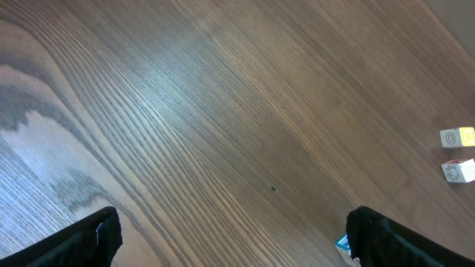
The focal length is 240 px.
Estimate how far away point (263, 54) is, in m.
0.359
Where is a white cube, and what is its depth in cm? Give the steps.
Location: (459, 167)
Edges: (458, 159), (458, 182)
Size in pixels = 182 - 159 = 23 px
True size ≈ 3.5 cm
Depth = focal length × true size / size in pixels = 240 × 3.5 / 23 = 36.5 cm
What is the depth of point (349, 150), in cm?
36.2
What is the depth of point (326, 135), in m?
0.358
